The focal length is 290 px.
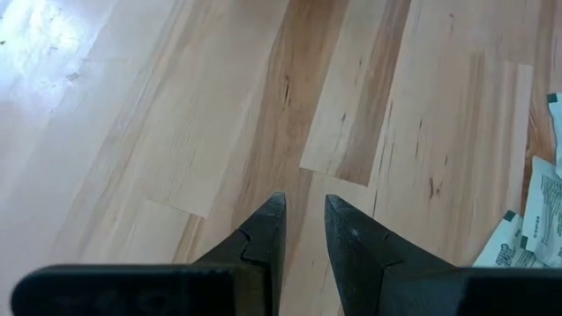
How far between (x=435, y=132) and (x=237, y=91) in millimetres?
132

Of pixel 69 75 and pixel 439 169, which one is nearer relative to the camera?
pixel 439 169

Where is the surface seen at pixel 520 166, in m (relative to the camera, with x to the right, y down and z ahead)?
(0.145, 0.005, 0.170)

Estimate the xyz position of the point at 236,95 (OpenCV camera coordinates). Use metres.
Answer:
(-0.030, -0.043, 0.196)

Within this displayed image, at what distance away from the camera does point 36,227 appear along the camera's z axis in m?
0.177

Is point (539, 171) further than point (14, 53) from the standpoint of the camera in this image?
No

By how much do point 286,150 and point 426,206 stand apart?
90 mm

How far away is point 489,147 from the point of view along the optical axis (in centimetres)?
17.5

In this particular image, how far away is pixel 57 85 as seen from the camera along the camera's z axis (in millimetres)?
207

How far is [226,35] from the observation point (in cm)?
21.1

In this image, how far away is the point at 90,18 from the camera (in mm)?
224

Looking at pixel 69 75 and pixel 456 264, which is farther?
pixel 69 75

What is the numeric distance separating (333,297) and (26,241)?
0.188m

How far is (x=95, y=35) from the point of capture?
0.717ft

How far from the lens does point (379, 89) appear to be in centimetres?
19.1

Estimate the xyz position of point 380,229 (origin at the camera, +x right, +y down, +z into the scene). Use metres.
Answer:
(0.027, 0.019, 0.077)

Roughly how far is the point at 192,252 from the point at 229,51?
139 millimetres

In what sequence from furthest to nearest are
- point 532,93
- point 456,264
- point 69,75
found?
point 69,75 > point 532,93 > point 456,264

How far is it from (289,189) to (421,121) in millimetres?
96

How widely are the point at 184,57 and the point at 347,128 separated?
0.416ft

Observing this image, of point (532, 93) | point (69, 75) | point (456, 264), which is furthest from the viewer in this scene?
point (69, 75)

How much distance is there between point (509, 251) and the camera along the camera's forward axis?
0.504 feet

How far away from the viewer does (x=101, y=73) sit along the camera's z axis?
0.208 metres
